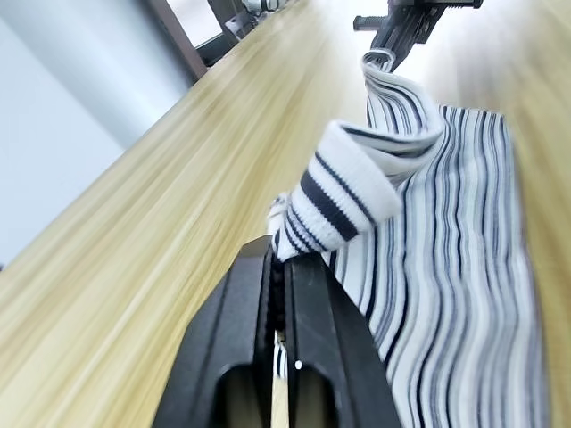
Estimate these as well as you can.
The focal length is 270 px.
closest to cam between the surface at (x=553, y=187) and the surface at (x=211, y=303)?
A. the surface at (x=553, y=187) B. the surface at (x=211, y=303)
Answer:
B
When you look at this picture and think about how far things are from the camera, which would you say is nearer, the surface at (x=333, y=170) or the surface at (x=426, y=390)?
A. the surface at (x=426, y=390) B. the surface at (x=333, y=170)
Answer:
B
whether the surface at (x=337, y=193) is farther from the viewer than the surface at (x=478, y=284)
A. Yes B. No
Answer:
B
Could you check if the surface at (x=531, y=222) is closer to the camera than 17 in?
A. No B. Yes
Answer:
B
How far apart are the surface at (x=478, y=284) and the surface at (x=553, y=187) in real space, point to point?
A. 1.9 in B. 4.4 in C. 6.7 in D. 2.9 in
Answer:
B
